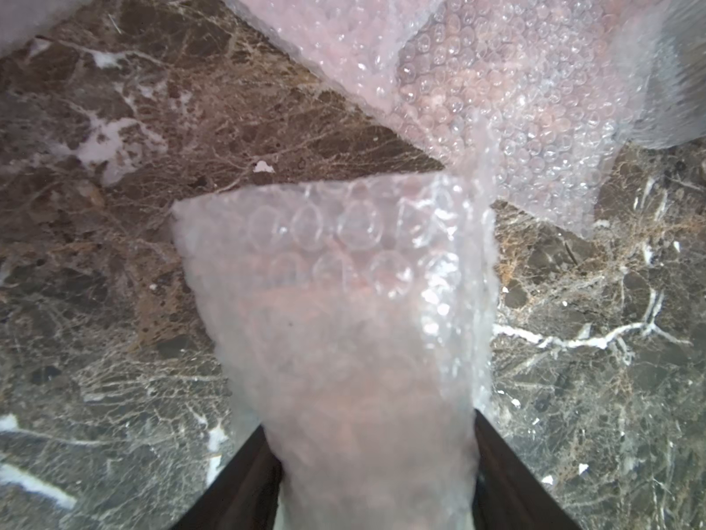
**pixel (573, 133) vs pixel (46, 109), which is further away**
pixel (573, 133)

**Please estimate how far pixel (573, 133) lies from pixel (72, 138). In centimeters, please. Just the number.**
26.1

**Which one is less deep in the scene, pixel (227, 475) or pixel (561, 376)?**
pixel (227, 475)

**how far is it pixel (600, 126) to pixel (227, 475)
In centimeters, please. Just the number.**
25.5

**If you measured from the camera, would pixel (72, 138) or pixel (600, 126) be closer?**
pixel (72, 138)

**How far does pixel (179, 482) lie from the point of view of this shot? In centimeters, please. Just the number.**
14.2

